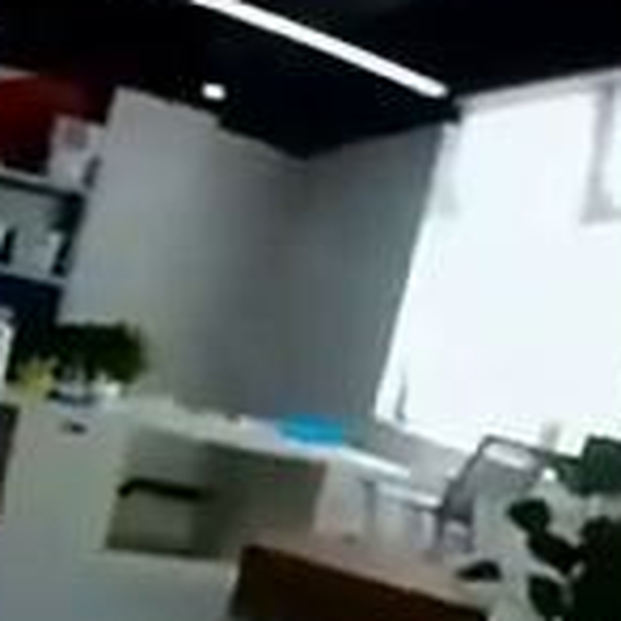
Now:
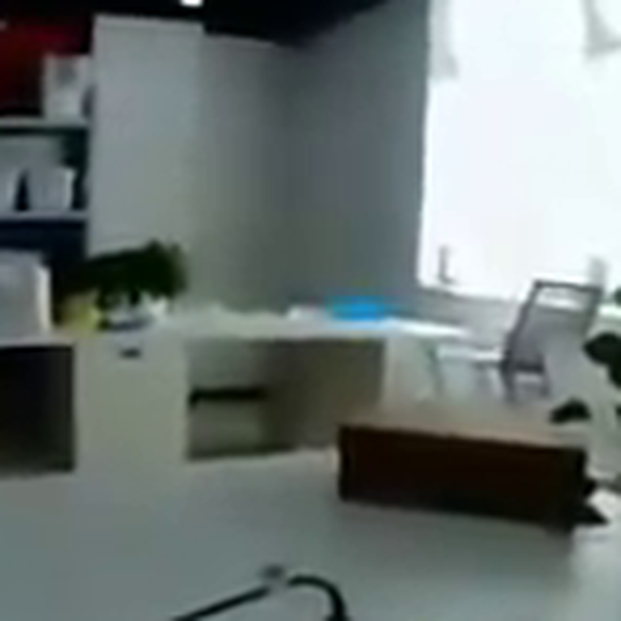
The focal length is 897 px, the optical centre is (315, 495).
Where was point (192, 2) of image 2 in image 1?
[214, 93]
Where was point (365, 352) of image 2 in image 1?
[305, 474]
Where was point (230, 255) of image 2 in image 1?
[194, 352]
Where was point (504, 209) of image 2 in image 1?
[470, 357]
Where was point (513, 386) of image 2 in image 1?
[442, 534]
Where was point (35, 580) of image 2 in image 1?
out of view
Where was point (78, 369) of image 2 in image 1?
[19, 433]
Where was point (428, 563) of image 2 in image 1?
out of view
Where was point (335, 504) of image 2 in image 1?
out of view
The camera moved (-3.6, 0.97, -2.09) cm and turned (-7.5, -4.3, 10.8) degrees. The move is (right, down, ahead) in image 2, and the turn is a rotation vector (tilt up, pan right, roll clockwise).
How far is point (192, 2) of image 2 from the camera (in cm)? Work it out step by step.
Same point in image 1: (214, 93)
Lens distortion: too large to triangulate
Estimated depth: about 541.0 cm
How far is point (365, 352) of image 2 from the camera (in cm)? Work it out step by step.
Same point in image 1: (305, 474)
Lens distortion: small
Without the rotation = (305, 474) rotated by (7.5, 4.3, -10.8) degrees = (357, 352)
Shift in x = 357 - 365 = -8 px, too small to triangulate
Estimated depth: about 357.4 cm
